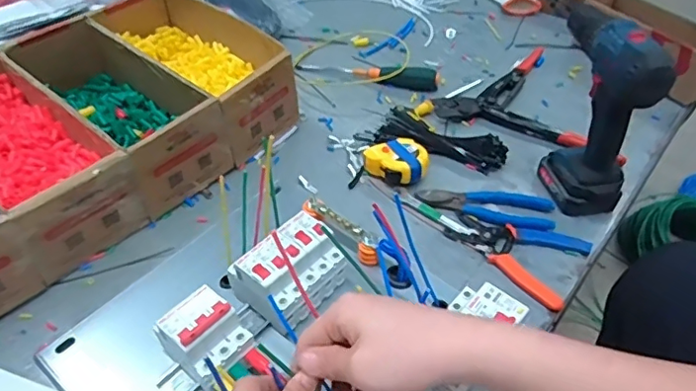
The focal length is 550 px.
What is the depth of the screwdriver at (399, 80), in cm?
88.2
